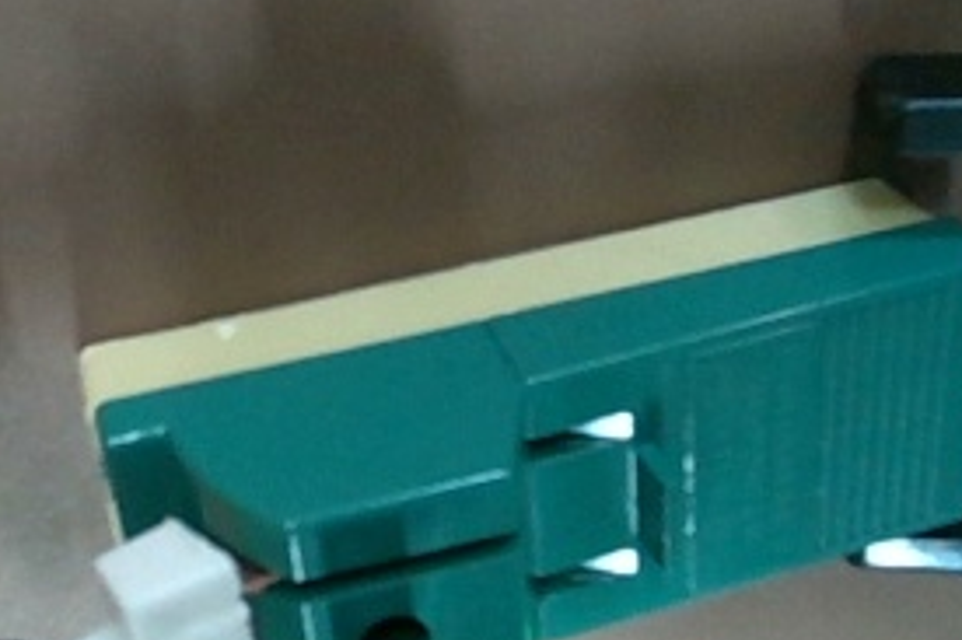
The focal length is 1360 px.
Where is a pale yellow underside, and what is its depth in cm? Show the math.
Position in the image: (411, 306)
Edge pixels: (85, 380), (893, 195)
Apparent size = sqrt((893 - 85)**2 + (380 - 195)**2) = 829 px
True size ~ 11.6 cm
Distance from the camera = focal length * true size / apparent size = 1360 * 11.6 / 829 = 19.0 cm
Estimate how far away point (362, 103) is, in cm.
17.8
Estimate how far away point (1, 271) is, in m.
0.178
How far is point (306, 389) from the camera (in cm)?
16.8
